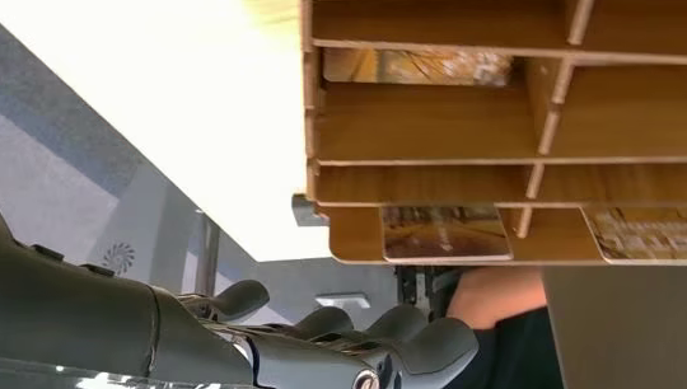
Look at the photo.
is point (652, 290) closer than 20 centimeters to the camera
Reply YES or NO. NO
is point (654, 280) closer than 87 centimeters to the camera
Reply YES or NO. YES
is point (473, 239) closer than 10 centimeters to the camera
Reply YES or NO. NO
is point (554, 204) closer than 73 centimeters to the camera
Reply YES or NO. YES
